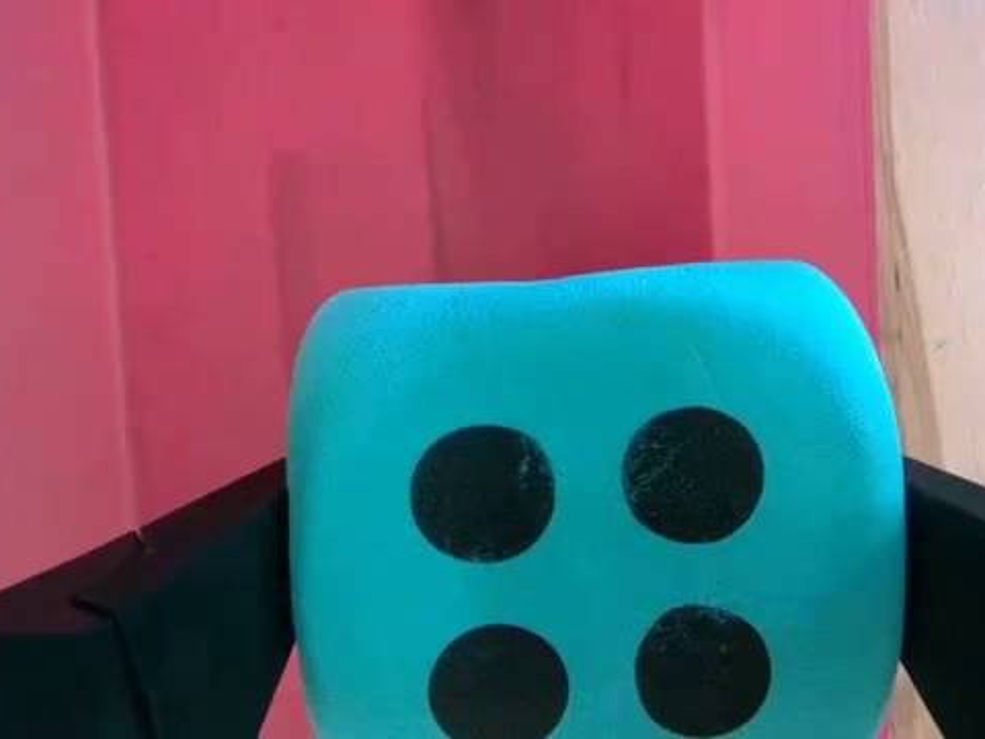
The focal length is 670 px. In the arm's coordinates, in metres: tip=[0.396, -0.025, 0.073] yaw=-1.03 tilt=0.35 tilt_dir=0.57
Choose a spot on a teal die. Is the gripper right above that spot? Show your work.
Teal die: pixel (587, 493)
Going straight down, the gripper lands at: (597, 480)
Gap right in the picture ≈ -0.003 m
Gap up in the picture ≈ 0.004 m
Picture right, in the arm's axes = (cos(yaw), sin(yaw)) = (cos(-1.03), sin(-1.03)) = (0.515, -0.857)
Picture up, in the arm's axes = (-sin(yaw), cos(yaw)) = (0.857, 0.515)
Move = gap right × picture right + gap up × picture up = -0.003 × (0.515, -0.857) + 0.004 × (0.857, 0.515) = (0.002, 0.005) m
New position = tip + move = (0.396, -0.025) + (0.002, 0.005) = (0.398, -0.020) m
Length of the move = √(0.002² + 0.005²) = 0.005 m
Lined up (within 0.02 m)? 0.005 < 0.02, so yes
